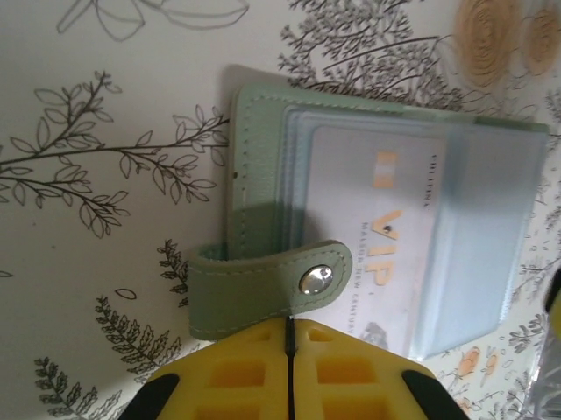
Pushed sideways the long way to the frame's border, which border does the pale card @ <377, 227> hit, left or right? Left.
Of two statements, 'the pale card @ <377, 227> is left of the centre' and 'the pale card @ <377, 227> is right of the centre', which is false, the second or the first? The first.
